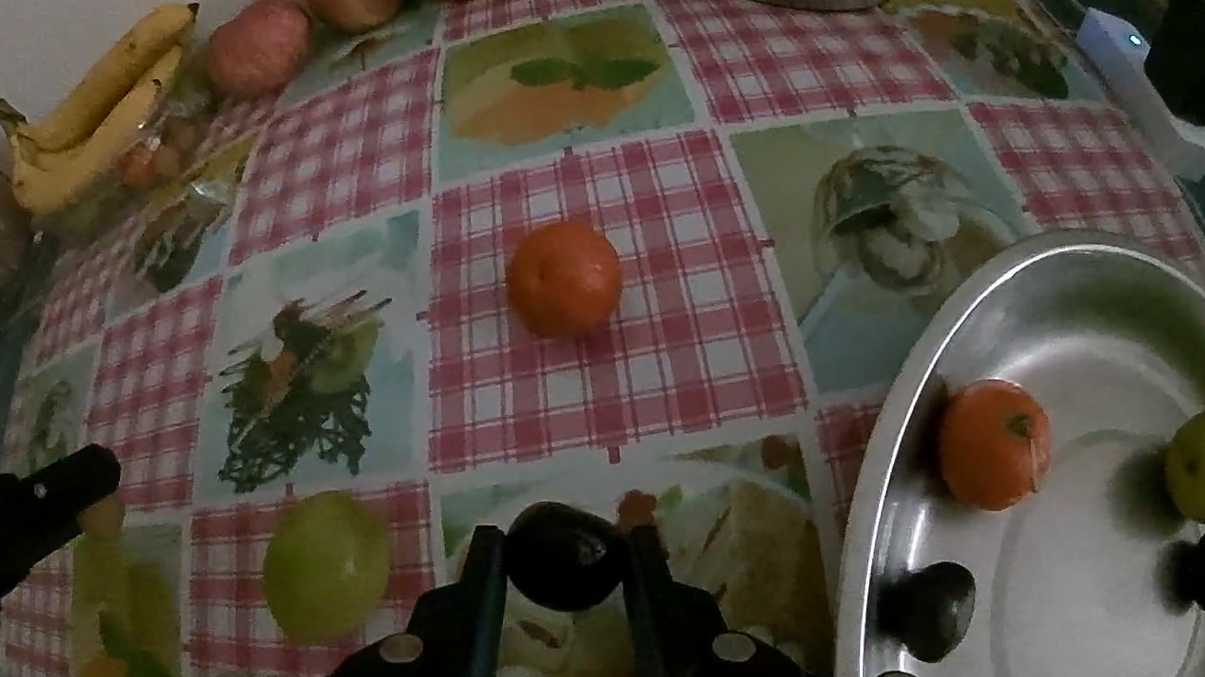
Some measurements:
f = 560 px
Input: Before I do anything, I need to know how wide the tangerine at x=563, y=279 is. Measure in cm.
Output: 4 centimetres.
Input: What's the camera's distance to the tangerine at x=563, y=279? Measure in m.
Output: 0.16 metres.
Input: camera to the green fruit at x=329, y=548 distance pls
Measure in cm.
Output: 15 centimetres.
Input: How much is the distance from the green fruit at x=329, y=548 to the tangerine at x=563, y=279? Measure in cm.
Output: 10 centimetres.
